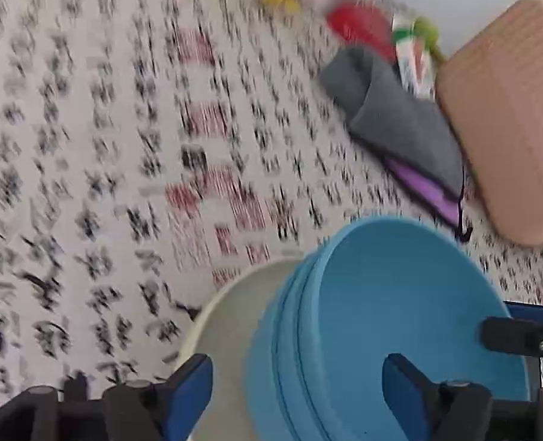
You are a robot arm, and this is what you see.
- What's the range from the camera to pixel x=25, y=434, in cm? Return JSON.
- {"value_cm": 7.8}
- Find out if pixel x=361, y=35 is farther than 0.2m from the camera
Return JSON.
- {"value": true}
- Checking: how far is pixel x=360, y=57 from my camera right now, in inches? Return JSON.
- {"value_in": 18.5}
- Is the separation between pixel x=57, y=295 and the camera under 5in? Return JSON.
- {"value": false}
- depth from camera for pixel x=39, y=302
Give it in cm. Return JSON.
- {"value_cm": 22.7}
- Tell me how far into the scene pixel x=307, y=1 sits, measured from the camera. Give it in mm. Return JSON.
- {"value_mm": 561}
